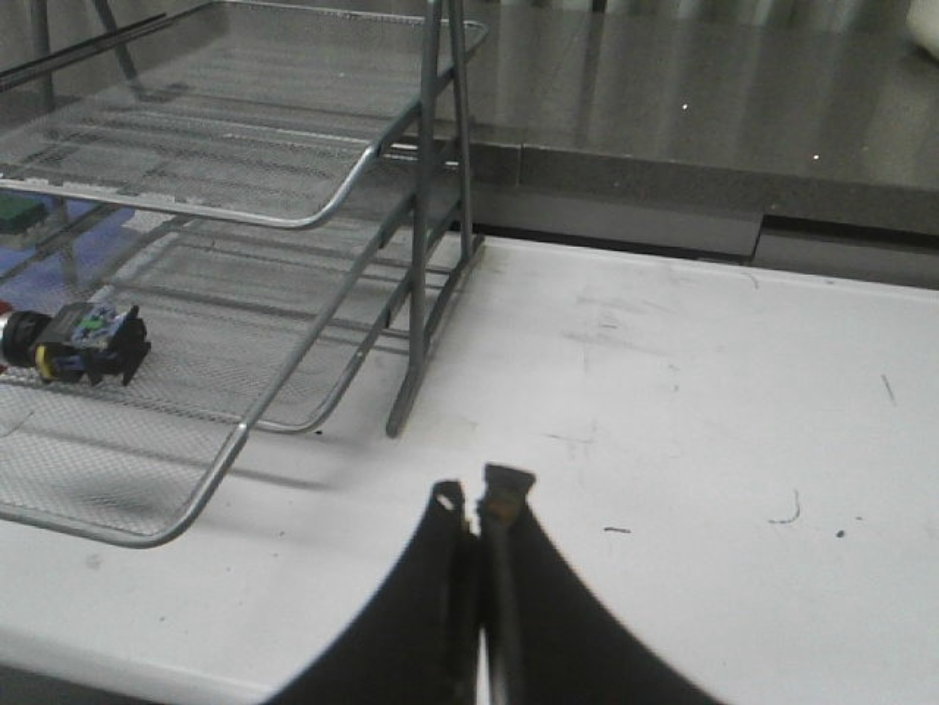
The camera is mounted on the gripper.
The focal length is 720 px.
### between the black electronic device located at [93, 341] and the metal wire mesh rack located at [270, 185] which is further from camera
metal wire mesh rack

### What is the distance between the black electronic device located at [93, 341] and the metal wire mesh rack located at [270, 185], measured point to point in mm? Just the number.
128

